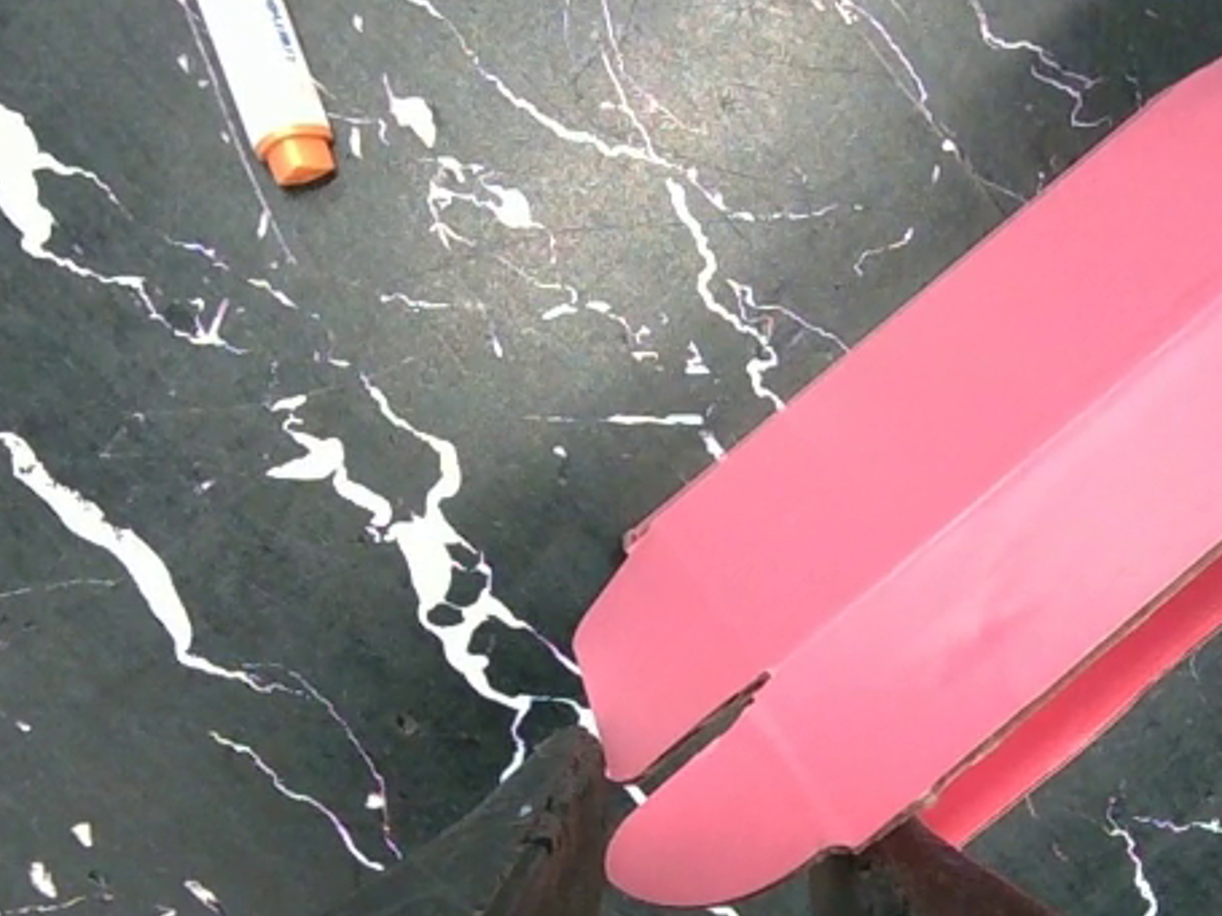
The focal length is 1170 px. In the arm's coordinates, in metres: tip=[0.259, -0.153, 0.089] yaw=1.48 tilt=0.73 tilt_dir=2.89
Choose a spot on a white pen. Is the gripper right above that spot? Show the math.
White pen: at (269, 41)
Where the gripper would land: (701, 753)
Error right in the image: about -0.063 m
Error up in the image: about 0.104 m
Image right, in the arm's axes = (cos(yaw), sin(yaw)) = (cos(1.48), sin(1.48)) = (0.091, 0.996)
Image up, in the arm's axes = (-sin(yaw), cos(yaw)) = (-0.996, 0.091)
Move = error right * image right + error up * image up = -0.063 * (0.091, 0.996) + 0.104 * (-0.996, 0.091) = (-0.109, -0.053) m
New position = tip + move = (0.259, -0.153) + (-0.109, -0.053) = (0.150, -0.206) m
Length of the move = sqrt((-0.109)^2 + (-0.053)^2) = 0.121 m
Lined up (within 0.02 m)? 0.121 >= 0.02, so no
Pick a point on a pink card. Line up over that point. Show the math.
Pink card: at (1132, 409)
Where the gripper would land: (701, 753)
Error right in the image: about 0.038 m
Error up in the image: about 0.043 m
Image right, in the arm's axes = (cos(yaw), sin(yaw)) = (cos(1.48), sin(1.48)) = (0.091, 0.996)
Image up, in the arm's axes = (-sin(yaw), cos(yaw)) = (-0.996, 0.091)
Move = error right * image right + error up * image up = 0.038 * (0.091, 0.996) + 0.043 * (-0.996, 0.091) = (-0.039, 0.042) m
New position = tip + move = (0.259, -0.153) + (-0.039, 0.042) = (0.220, -0.111) m
Length of the move = sqrt((-0.039)^2 + 0.042^2) = 0.057 m
Lined up before moving (within 0.02 m)? 0.057 >= 0.02, so no
